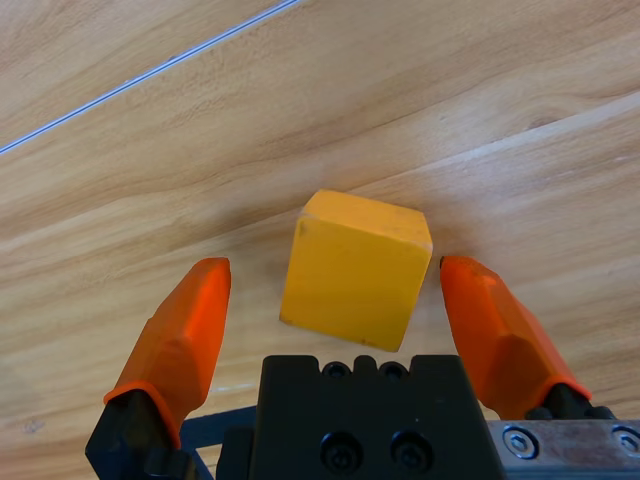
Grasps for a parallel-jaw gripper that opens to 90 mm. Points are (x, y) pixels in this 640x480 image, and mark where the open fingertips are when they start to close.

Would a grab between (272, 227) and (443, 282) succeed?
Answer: Yes

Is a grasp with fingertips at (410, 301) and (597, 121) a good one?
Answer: No

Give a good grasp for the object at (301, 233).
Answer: [[277, 229], [441, 271]]

